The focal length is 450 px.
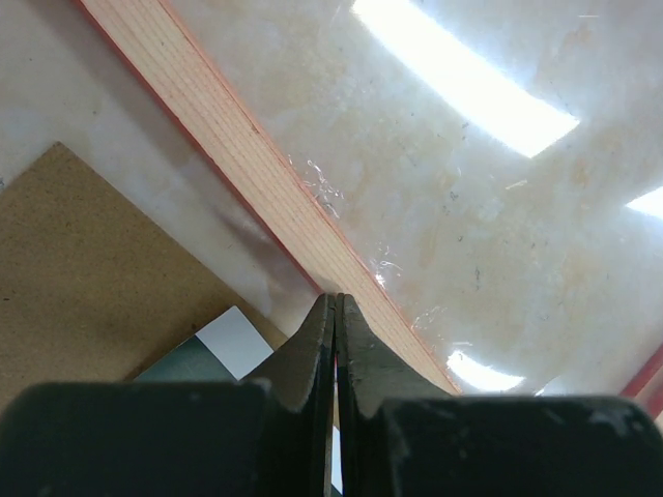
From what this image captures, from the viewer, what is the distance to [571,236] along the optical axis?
217 millimetres

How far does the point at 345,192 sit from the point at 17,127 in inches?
4.01

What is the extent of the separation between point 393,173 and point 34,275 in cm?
12.3

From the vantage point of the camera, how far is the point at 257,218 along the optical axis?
0.503 ft

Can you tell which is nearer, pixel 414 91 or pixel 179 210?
pixel 179 210

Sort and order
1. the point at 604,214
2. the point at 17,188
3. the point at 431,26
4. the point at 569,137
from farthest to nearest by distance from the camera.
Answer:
the point at 604,214
the point at 569,137
the point at 431,26
the point at 17,188

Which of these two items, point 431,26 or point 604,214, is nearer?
point 431,26

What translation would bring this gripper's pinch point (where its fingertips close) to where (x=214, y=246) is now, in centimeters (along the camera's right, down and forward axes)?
(-4.0, -2.0, 0.1)

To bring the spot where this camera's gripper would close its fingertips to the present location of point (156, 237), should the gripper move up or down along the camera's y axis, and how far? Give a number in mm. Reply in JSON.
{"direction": "up", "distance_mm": 23}

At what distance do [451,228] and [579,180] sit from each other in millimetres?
77

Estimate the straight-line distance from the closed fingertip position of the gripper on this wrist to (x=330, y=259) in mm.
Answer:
16

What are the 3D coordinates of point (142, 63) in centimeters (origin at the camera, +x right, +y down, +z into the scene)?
(-5.1, -4.9, 11.9)

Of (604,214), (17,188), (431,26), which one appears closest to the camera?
(17,188)

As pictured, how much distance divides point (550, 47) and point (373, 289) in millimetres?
131

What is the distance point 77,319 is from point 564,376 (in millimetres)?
231

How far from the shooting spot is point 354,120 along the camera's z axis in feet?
0.53

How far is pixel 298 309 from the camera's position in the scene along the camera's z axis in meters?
0.17

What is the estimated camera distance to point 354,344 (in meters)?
0.10

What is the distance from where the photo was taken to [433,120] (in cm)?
17.4

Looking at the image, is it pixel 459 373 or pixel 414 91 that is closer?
pixel 414 91

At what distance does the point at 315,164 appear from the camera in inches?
6.24

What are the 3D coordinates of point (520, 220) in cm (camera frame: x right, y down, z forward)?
(8.6, -1.3, 20.2)

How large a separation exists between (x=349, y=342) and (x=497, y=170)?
0.13 metres

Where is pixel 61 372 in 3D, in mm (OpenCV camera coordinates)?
(-83, 38, 138)

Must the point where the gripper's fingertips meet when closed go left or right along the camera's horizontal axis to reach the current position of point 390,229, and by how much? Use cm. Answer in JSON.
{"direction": "right", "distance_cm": 2.2}

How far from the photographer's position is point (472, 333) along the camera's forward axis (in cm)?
20.5

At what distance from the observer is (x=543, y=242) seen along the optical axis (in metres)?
0.21
